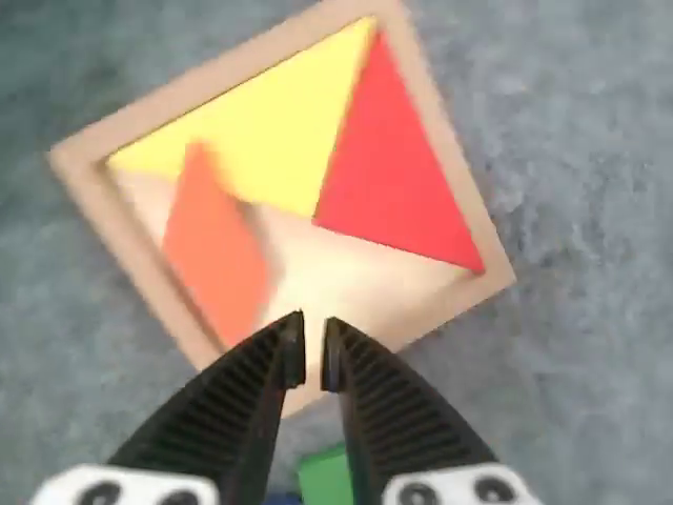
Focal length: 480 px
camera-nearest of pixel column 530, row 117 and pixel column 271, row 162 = pixel column 271, row 162
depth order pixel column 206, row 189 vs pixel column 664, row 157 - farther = pixel column 664, row 157
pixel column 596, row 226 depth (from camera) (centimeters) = 20.3
